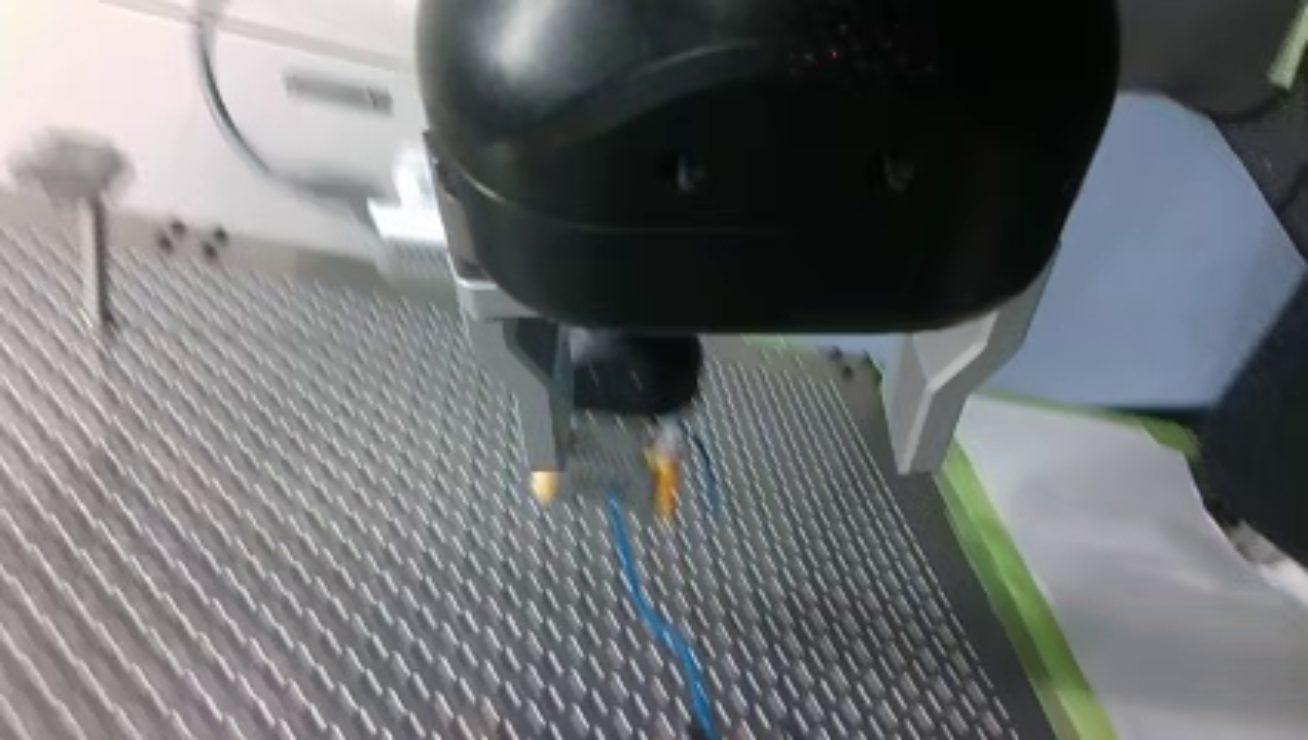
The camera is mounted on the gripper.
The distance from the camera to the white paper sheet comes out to 60.7 cm.
